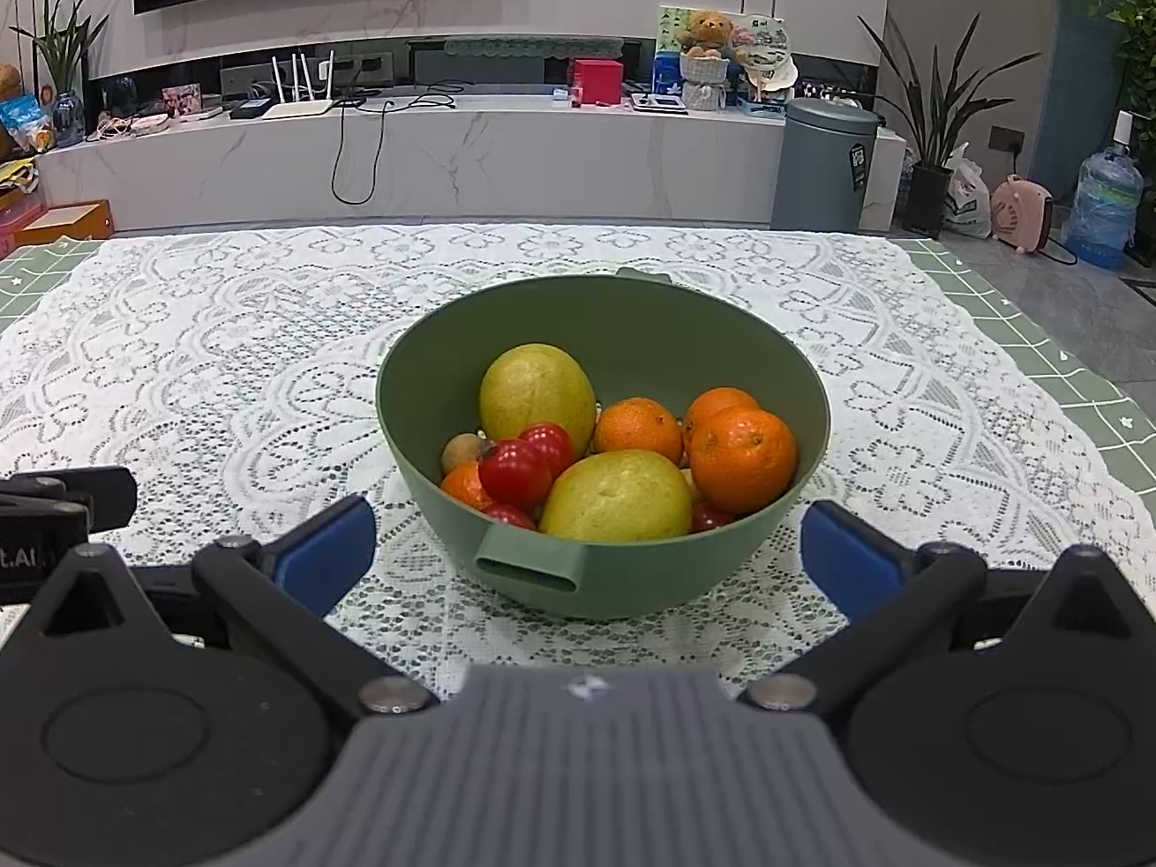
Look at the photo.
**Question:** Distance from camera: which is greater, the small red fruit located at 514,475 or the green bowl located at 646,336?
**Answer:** the green bowl

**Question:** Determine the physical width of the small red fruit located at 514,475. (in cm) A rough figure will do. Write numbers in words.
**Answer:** three centimetres

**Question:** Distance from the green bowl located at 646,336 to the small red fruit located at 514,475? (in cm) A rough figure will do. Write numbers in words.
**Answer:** fourteen centimetres

